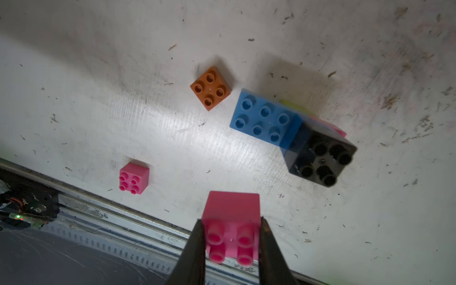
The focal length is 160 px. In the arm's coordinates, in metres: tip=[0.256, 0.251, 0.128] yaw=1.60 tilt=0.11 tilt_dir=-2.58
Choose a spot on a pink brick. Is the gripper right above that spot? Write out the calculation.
Pink brick: at (232, 207)
Where the gripper would land: (233, 229)
Offset right in the image ≈ -0.001 m
Offset up in the image ≈ 0.015 m
Image right, in the arm's axes = (cos(yaw), sin(yaw)) = (cos(1.60), sin(1.60)) = (-0.029, 1.000)
Image up, in the arm's axes = (-sin(yaw), cos(yaw)) = (-1.000, -0.029)
Move = offset right * image right + offset up * image up = -0.001 * (-0.029, 1.000) + 0.015 * (-1.000, -0.029) = (-0.015, -0.001) m
Goal = tip + move = (0.256, 0.251) + (-0.015, -0.001) = (0.241, 0.250) m
Distance to move = sqrt((-0.015)^2 + (-0.001)^2) = 0.015 m
Lined up (within 0.02 m)? 0.015 < 0.02, so yes
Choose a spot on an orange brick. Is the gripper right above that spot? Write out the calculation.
Orange brick: at (210, 88)
Where the gripper would land: (233, 229)
Offset right in the image ≈ -0.030 m
Offset up in the image ≈ 0.068 m
Image right, in the arm's axes = (cos(yaw), sin(yaw)) = (cos(1.60), sin(1.60)) = (-0.029, 1.000)
Image up, in the arm's axes = (-sin(yaw), cos(yaw)) = (-1.000, -0.029)
Move = offset right * image right + offset up * image up = -0.030 * (-0.029, 1.000) + 0.068 * (-1.000, -0.029) = (-0.067, -0.032) m
Goal = tip + move = (0.256, 0.251) + (-0.067, -0.032) = (0.189, 0.219) m
Distance to move = sqrt((-0.067)^2 + (-0.032)^2) = 0.074 m
Lined up (within 0.02 m)? 0.074 >= 0.02, so no
